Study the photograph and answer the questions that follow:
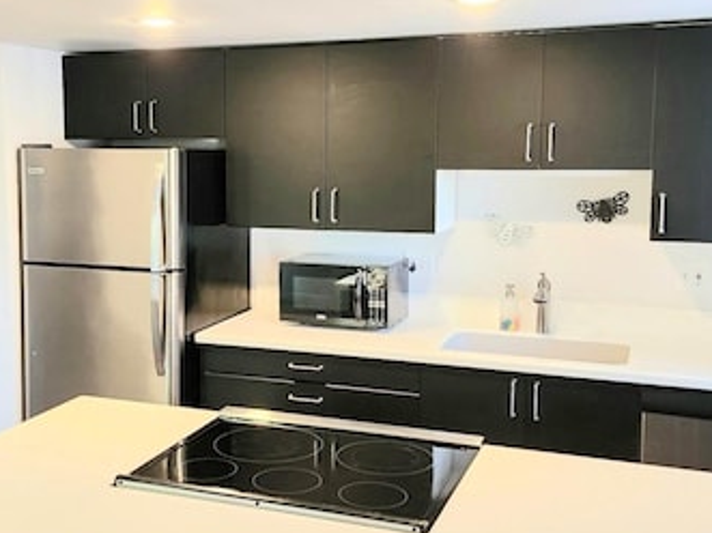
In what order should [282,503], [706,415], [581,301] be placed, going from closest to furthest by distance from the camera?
1. [282,503]
2. [706,415]
3. [581,301]

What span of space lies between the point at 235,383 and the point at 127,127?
1311 mm

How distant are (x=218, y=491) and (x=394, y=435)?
60 cm

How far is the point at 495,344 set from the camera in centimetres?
397

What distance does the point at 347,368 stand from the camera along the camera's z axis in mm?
3756

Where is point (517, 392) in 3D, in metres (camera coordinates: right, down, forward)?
(0.59, 0.47, 3.53)

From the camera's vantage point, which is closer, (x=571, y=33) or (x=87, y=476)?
(x=87, y=476)

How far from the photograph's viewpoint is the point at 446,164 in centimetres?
385

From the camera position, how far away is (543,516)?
196 centimetres

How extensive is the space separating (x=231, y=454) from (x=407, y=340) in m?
1.66

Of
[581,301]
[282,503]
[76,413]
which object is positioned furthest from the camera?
[581,301]

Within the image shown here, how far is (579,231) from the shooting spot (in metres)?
4.00

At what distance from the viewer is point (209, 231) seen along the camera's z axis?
13.4 ft

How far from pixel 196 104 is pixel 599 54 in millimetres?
1714

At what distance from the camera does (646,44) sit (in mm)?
3562

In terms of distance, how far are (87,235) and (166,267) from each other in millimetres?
403

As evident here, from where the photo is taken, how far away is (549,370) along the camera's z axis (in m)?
3.48

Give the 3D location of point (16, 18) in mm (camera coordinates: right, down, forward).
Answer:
(-1220, -894, 3192)

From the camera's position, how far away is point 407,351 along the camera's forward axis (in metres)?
3.69

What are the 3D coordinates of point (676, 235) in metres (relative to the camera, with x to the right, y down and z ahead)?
(1.19, -0.12, 3.60)

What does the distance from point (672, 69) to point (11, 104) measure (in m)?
2.73

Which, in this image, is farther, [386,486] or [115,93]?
[115,93]

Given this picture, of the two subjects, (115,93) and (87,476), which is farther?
(115,93)
